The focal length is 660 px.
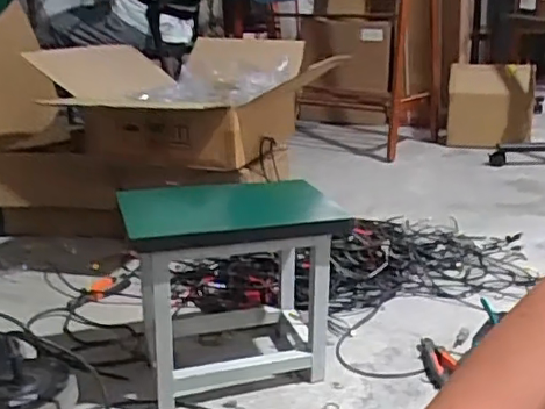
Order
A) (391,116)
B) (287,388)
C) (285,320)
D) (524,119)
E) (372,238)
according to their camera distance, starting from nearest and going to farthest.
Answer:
1. (287,388)
2. (285,320)
3. (372,238)
4. (524,119)
5. (391,116)

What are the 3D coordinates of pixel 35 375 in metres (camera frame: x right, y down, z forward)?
(-0.356, 0.259, 1.029)

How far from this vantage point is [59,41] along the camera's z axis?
85.09 inches

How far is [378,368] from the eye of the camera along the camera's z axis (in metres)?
1.155

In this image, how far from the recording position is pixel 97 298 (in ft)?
4.756

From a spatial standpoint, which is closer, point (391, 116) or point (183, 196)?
point (183, 196)

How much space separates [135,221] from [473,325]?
655mm

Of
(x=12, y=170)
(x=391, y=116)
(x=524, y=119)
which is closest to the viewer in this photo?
(x=12, y=170)

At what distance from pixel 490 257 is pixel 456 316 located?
356mm

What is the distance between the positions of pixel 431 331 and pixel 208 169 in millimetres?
646

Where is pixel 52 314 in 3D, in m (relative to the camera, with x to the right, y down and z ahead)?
(-0.440, 0.222, 1.371)

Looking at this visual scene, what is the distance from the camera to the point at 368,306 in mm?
1385

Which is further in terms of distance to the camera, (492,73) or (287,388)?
(492,73)

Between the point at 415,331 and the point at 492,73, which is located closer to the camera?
the point at 415,331

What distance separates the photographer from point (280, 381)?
1.110 meters

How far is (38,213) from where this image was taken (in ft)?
5.846

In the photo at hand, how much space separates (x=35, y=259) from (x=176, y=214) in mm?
627

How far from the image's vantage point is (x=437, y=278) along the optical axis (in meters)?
1.480

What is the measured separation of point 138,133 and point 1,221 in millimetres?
518

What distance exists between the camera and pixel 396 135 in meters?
2.884

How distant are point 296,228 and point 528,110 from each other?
1963 millimetres

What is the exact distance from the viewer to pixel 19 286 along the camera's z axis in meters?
1.504

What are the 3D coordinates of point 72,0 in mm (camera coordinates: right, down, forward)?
(-675, -692, 2348)
